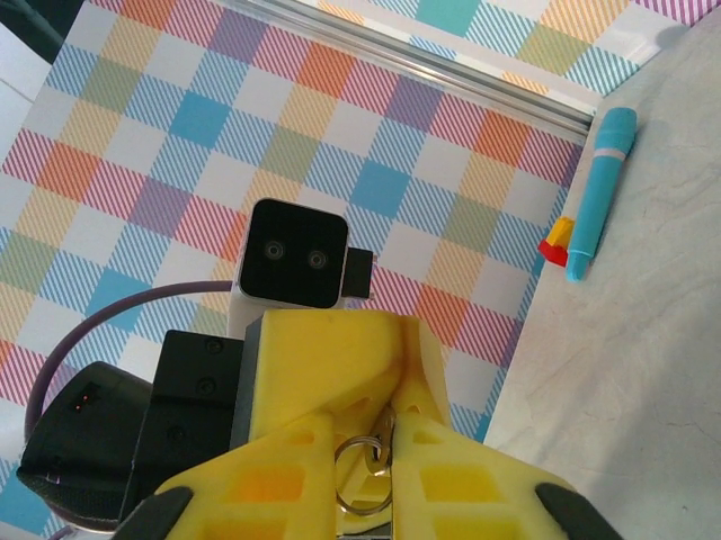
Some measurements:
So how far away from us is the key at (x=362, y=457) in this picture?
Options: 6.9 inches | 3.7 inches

3.7 inches

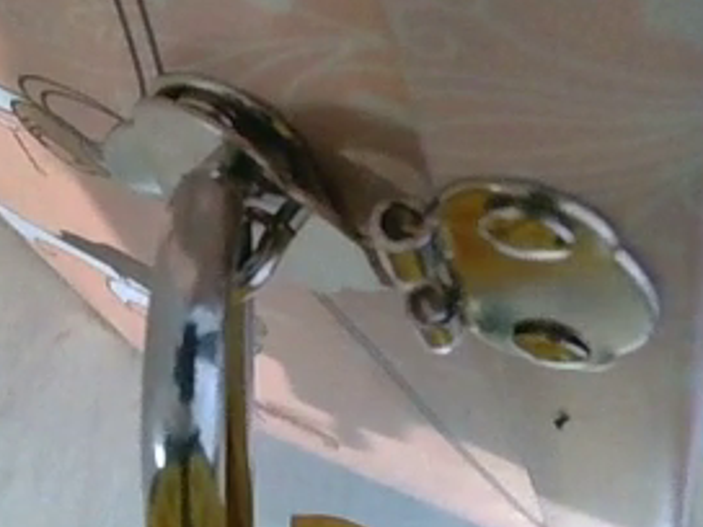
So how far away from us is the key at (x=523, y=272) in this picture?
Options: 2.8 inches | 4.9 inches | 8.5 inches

2.8 inches

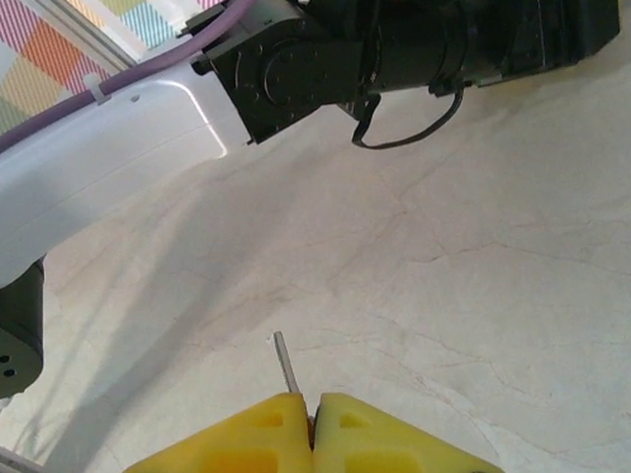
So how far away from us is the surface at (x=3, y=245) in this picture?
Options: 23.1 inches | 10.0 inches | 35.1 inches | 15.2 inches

10.0 inches

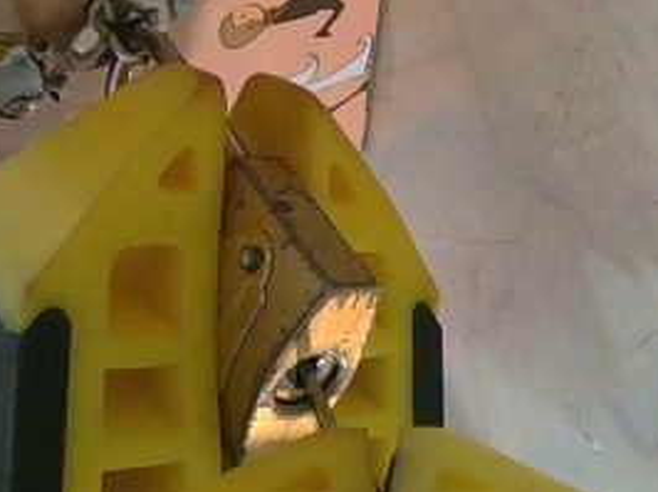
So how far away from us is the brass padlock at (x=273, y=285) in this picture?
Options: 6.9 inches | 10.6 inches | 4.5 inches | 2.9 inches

4.5 inches

